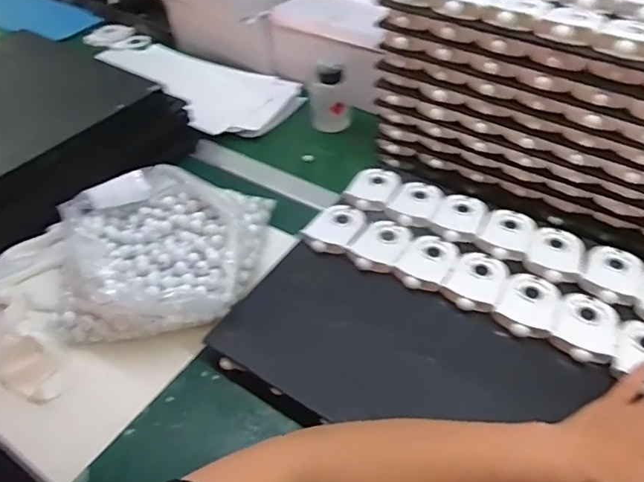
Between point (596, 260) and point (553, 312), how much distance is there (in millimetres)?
107

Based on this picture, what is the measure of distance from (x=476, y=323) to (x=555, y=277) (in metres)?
0.11

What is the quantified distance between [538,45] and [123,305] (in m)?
0.51

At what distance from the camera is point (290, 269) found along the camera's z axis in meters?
0.61

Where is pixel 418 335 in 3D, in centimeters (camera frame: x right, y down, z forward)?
(10.2, 10.0, 53.9)

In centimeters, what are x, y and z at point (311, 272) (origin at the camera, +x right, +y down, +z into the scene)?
(-1.3, 3.7, 60.2)

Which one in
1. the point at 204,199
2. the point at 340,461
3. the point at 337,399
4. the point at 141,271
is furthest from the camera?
the point at 204,199

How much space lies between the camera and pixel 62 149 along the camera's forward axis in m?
0.66

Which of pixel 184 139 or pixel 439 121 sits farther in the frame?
pixel 184 139

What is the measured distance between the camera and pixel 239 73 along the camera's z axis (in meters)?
0.99

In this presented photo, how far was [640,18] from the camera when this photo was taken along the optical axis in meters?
0.55

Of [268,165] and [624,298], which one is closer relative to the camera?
[624,298]

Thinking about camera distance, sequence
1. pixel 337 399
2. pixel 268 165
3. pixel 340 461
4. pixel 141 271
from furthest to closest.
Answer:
1. pixel 268 165
2. pixel 141 271
3. pixel 337 399
4. pixel 340 461

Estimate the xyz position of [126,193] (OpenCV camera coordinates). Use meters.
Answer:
(-0.252, -0.062, 0.669)

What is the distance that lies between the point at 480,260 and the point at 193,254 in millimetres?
335

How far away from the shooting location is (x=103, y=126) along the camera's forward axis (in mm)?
701

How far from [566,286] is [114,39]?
42.28 inches

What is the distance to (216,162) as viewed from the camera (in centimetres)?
87.9

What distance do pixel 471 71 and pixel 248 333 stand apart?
0.41 meters

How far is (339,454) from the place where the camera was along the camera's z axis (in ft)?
1.10

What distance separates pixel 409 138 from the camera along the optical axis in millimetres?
749

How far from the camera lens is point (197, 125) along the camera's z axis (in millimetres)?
843

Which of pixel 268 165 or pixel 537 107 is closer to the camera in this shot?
pixel 537 107
